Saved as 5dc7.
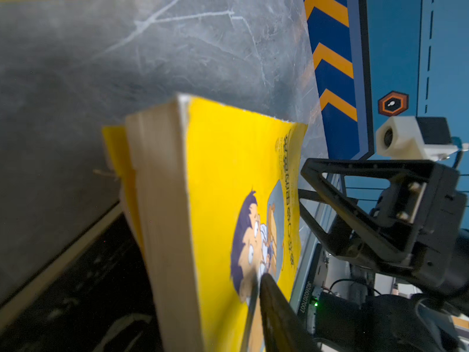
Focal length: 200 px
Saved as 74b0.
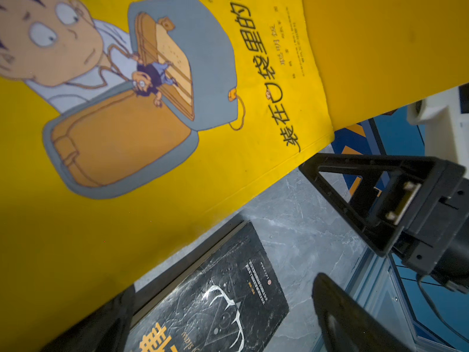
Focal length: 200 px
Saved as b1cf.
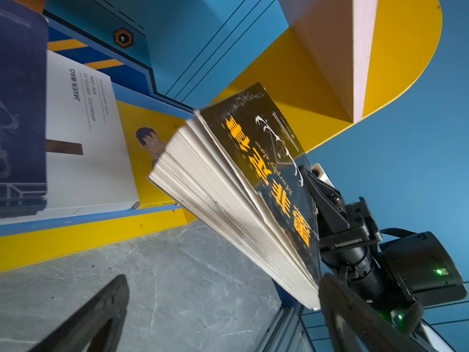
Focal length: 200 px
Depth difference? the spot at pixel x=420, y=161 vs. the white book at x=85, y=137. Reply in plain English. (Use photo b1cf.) By about 13.6 inches.
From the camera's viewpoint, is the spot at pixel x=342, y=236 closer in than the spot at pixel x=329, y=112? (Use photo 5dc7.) Yes.
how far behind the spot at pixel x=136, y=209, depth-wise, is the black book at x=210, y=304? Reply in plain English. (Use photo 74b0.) Something like 6.1 inches.
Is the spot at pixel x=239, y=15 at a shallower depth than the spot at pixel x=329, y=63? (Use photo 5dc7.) Yes.
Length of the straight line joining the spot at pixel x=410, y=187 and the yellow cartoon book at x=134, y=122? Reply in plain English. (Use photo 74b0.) About 6.6 inches apart.
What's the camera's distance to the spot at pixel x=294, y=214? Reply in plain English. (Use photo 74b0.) Around 14.6 inches.
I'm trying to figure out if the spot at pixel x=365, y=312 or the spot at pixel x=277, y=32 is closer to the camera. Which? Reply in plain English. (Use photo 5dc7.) The spot at pixel x=277, y=32 is closer.
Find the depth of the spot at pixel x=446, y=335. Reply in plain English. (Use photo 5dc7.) Looks like 9.2 inches.
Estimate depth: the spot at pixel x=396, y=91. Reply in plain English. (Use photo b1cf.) I'd say 10.9 inches.
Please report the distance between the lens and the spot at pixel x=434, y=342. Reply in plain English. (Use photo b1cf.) About 10.5 inches.
